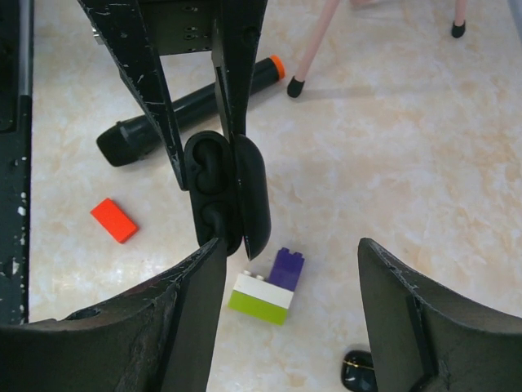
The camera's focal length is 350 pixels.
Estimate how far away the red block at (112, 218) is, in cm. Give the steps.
Physical size ≈ 5.2 cm
Edges: (99, 204), (130, 236)
Apparent size = √((130 − 99)² + (236 − 204)²) = 45 px
Distance = focal length × physical size ÷ apparent size = 350 × 5.2 ÷ 45 = 40.4 cm
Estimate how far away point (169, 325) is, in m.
0.082
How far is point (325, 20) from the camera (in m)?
0.401
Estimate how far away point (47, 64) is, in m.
0.442
